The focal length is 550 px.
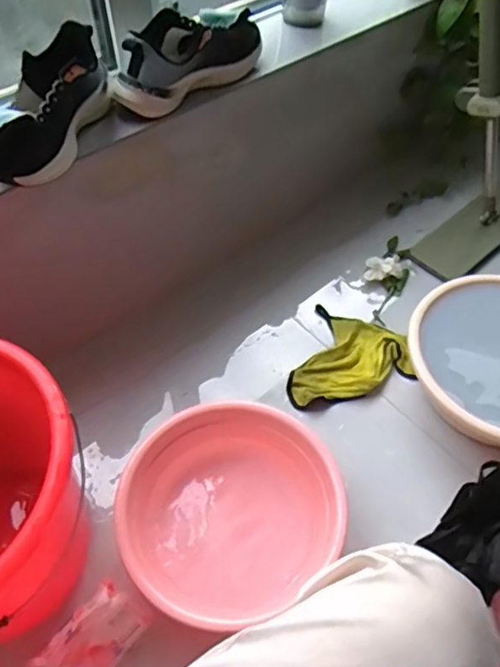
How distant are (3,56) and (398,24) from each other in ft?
2.70

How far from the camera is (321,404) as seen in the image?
0.96 meters

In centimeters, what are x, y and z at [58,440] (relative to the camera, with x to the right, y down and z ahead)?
(-20.6, 11.5, 59.1)

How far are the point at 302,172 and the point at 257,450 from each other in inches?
28.87

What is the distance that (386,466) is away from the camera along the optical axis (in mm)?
913

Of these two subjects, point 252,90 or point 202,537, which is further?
point 252,90

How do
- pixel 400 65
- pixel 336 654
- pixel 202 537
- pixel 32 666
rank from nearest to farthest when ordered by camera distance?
pixel 336 654
pixel 32 666
pixel 202 537
pixel 400 65

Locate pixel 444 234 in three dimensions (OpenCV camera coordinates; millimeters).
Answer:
(422, -215, 1204)

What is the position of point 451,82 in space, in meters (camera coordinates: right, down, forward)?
(0.446, -0.556, 1.230)

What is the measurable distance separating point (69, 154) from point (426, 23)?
2.720 ft

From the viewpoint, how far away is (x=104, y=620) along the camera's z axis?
730 millimetres

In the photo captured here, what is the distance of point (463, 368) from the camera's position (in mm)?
883

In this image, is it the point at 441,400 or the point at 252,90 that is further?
the point at 252,90

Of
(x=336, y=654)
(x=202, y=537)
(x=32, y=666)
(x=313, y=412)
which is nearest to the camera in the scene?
(x=336, y=654)

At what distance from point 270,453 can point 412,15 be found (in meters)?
0.97

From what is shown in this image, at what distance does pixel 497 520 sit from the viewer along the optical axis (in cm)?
68.2

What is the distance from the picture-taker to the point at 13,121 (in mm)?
680

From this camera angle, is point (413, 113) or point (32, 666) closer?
point (32, 666)

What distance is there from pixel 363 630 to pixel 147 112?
76.9 centimetres

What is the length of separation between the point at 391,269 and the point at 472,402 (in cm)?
36.3

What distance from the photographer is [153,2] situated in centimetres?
92.6

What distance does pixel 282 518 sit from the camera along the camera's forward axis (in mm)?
816

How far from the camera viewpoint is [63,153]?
778 mm
